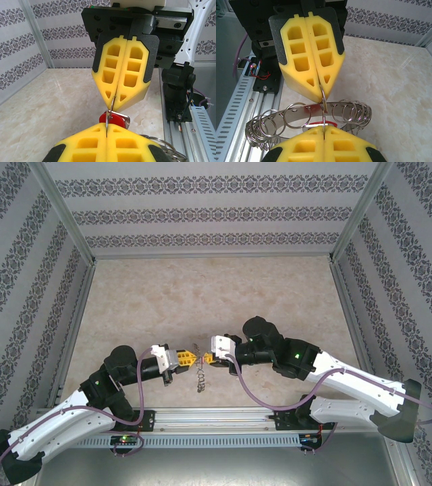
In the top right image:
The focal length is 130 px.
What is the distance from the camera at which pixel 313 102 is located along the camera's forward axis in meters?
0.393

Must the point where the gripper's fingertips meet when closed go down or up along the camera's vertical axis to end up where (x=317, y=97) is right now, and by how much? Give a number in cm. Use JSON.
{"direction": "up", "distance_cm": 2.4}

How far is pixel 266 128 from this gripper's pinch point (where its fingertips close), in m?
0.050

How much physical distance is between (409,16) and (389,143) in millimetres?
615

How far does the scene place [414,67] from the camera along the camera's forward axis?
1.951 ft

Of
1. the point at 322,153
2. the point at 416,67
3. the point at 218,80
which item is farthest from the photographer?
the point at 416,67

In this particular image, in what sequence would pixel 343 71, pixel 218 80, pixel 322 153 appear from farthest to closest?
1. pixel 343 71
2. pixel 218 80
3. pixel 322 153

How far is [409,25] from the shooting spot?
683 millimetres

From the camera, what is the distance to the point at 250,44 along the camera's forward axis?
0.484 m

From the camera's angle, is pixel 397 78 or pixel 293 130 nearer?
pixel 293 130

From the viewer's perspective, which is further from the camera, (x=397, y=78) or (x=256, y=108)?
(x=397, y=78)

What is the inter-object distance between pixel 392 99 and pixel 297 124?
13.03 inches

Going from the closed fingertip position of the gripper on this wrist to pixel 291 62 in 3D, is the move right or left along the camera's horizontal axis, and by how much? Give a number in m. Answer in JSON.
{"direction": "left", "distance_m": 0.024}

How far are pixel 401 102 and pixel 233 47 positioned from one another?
61.7 cm

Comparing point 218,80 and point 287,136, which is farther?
point 218,80

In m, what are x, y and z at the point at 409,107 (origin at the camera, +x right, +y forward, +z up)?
(0.296, 0.454, -0.085)

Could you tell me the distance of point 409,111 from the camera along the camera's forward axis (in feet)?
1.458

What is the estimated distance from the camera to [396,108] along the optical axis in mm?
440

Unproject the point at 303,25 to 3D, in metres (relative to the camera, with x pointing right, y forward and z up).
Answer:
(-0.016, 0.099, 0.043)

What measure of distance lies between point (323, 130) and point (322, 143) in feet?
0.044

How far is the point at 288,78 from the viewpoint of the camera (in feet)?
0.326

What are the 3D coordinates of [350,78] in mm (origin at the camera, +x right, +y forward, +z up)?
(95, 480, 13)

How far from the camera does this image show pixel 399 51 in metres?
0.648

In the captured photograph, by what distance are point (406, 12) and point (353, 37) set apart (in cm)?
28.1

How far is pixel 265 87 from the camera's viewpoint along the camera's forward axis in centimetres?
38.3

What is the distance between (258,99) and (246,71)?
0.113m

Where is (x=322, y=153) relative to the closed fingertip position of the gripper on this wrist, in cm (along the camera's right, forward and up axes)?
(-0.2, -3.3, 0.3)
